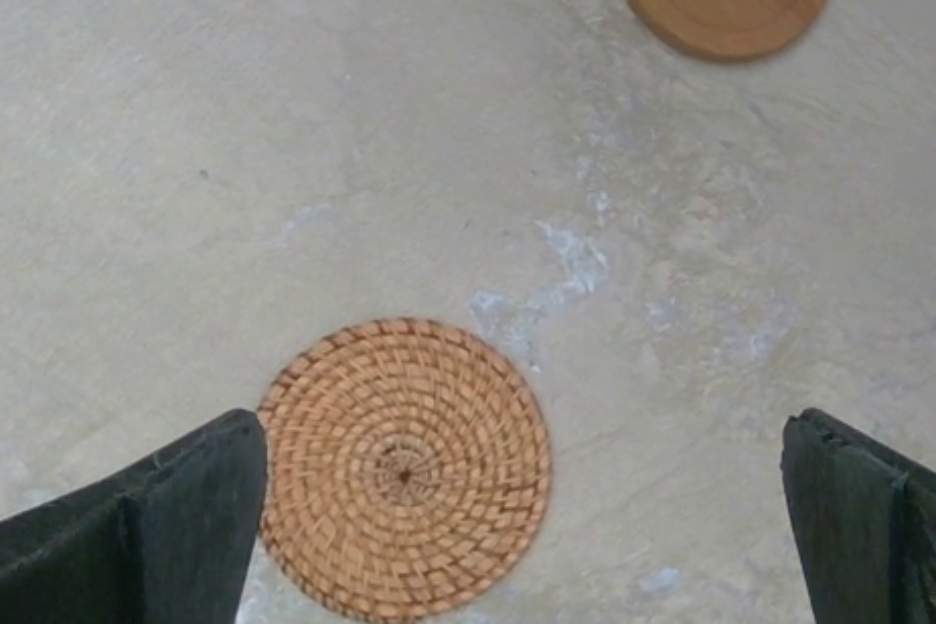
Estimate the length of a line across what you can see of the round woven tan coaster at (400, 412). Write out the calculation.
Actual span ≈ 10.8 cm
Edges: (405, 319), (405, 622)
Span in pixels = 622 - 319 = 303 px
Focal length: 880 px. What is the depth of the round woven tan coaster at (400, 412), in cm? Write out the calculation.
Depth = focal length × actual span / span in pixels = 880 × 10.8 / 303 = 31.4 cm
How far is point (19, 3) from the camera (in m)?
0.29
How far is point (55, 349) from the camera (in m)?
0.29
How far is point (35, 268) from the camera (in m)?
0.29
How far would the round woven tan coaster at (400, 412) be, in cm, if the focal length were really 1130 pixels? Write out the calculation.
Depth = focal length × actual span / span in pixels = 1130 × 10.8 / 303 = 40.3 cm
